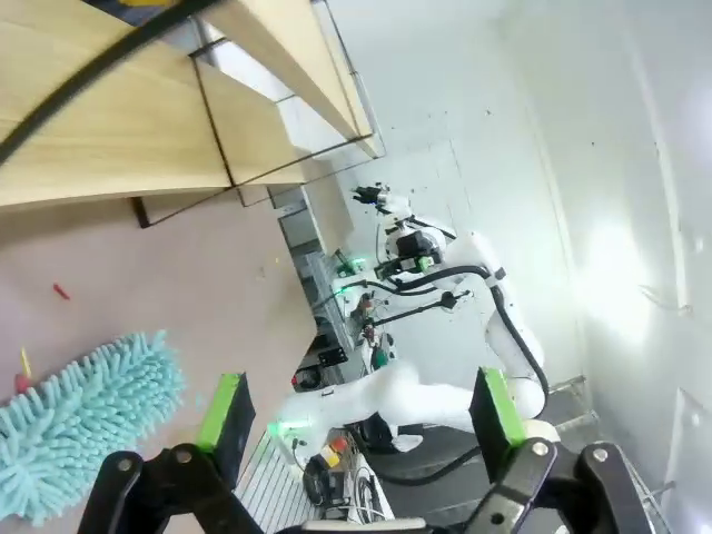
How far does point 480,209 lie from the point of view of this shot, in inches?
From the lens, point 480,209 is about 142.1 inches away.

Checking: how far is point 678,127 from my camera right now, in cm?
The depth of point 678,127 is 153.3 centimeters.

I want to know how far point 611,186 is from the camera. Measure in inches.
The distance from the camera to point 611,186 is 96.9 inches.

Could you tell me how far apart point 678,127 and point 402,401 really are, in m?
From point 678,127 to point 402,401 it is 1.987 meters.

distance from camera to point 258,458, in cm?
Point 258,458 appears at a camera distance of 89.3 centimeters.

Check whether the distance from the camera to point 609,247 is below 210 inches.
yes

